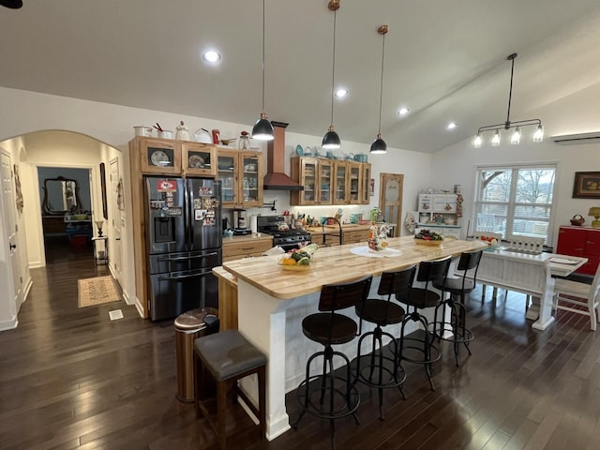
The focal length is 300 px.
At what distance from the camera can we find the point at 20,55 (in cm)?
272

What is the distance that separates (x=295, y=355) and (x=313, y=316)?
1.51ft

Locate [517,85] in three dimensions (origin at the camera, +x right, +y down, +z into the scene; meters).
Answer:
(3.69, -2.36, 5.07)

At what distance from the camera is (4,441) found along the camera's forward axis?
74.6 inches

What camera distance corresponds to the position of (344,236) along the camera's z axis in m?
5.55

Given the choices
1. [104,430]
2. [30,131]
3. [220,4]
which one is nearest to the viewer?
[104,430]

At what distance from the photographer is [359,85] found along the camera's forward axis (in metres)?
4.15

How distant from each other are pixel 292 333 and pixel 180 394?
97 cm

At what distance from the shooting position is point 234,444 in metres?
1.91

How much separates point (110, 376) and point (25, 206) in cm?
496

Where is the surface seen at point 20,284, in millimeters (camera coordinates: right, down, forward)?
(-3742, 796, 4004)

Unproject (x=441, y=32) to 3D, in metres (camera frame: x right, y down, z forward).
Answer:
(1.56, -2.13, 3.31)

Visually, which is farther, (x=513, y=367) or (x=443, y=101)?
(x=443, y=101)

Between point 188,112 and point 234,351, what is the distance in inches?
137

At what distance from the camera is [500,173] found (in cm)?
684

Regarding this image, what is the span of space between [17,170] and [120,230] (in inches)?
75.6

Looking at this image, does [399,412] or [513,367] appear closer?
[399,412]

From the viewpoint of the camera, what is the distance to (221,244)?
399 cm

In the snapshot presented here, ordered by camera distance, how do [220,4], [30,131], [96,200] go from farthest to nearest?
[96,200] > [30,131] > [220,4]

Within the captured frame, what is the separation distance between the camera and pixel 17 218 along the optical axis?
14.1 feet

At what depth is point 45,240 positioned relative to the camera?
8852 millimetres

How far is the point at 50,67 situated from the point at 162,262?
222 centimetres

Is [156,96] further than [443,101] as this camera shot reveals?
No
